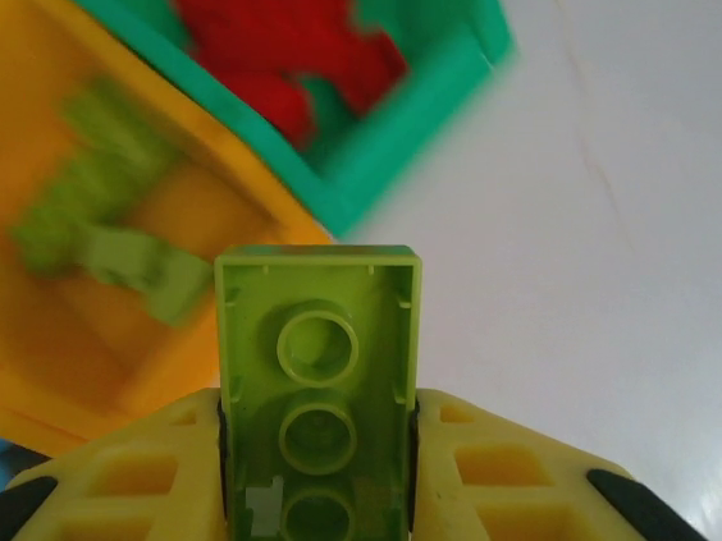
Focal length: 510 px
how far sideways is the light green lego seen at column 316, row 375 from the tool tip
Left 0.1 cm.
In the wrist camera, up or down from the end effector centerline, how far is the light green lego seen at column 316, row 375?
Up 1.5 cm.
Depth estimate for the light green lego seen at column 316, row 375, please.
About 8.2 cm.
